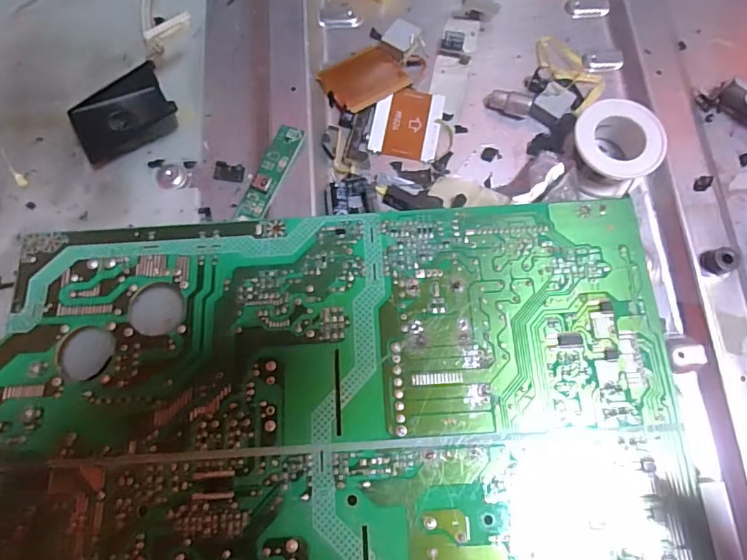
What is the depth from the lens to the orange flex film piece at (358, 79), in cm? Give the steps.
Opposite edges: (324, 92), (401, 53)
Real size across the line of sight: about 4.6 cm
Size in the image = sqrt((401 - 324)^2 + (92 - 53)^2) = 86 px
Focal length: about 500 px
Distance = focal length * real size / size in the image = 500 * 4.6 / 86 = 26.7 cm
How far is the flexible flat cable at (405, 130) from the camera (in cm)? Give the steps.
Opposite edges: (371, 119), (439, 131)
Real size across the line of sight: about 3.6 cm
Size in the image = sqrt((439 - 371)^2 + (131 - 119)^2) = 69 px
Distance = focal length * real size / size in the image = 500 * 3.6 / 69 = 26.1 cm
